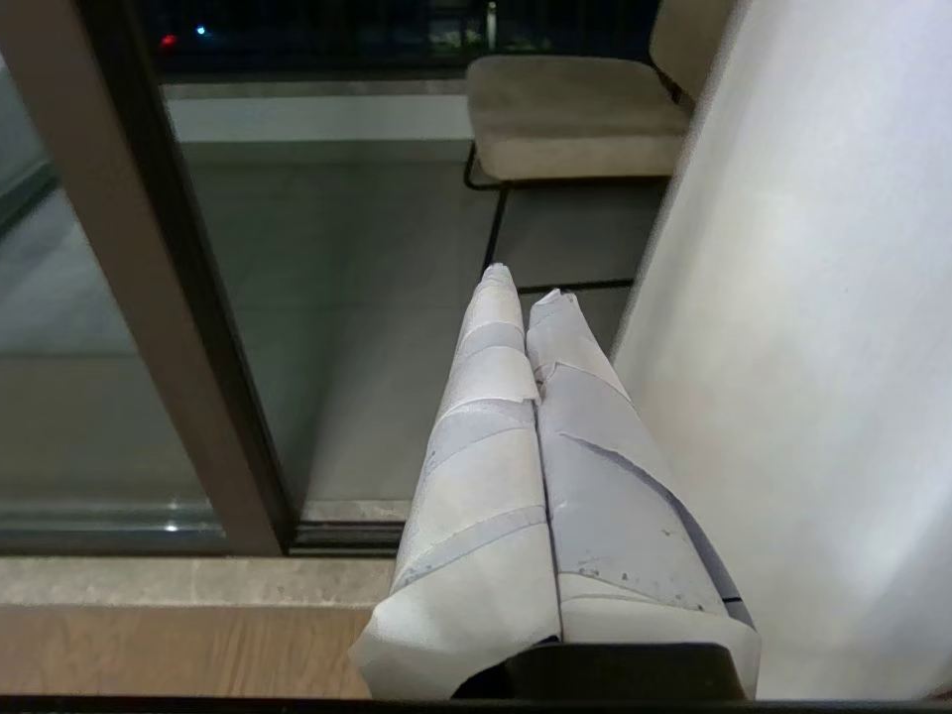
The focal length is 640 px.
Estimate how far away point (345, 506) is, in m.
1.226
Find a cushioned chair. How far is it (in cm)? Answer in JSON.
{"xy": [570, 119], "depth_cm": 150.7}
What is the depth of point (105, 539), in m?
1.066
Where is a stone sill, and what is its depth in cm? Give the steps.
Position in the image: (80, 580)
Endpoints: (112, 557), (112, 607)
Size in the image = 607 - 557 = 50 px
Real size ≈ 8.2 cm
Distance = focal length · real size / size in the image = 640 · 8.2 / 50 = 105.0 cm
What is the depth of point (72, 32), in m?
0.533
